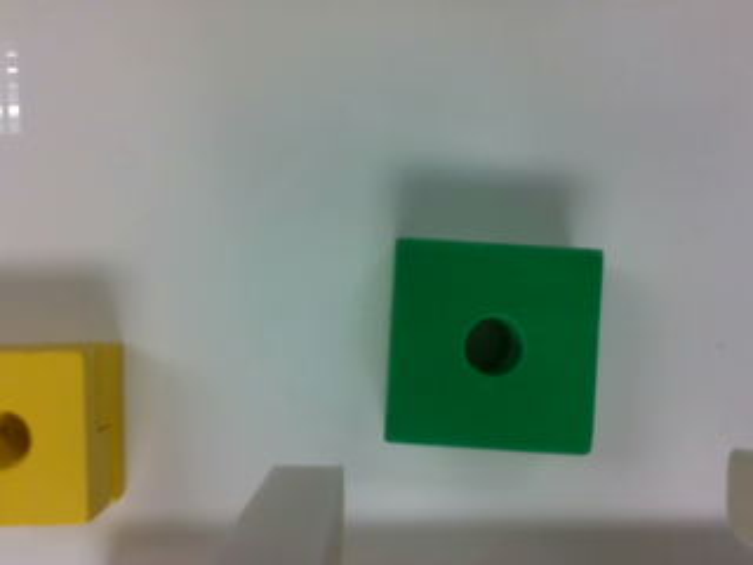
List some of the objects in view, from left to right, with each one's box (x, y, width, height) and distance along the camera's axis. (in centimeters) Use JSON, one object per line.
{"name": "yellow cube", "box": [0, 344, 125, 181], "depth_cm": 20.9}
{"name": "green cube", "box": [386, 240, 216, 214], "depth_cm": 23.1}

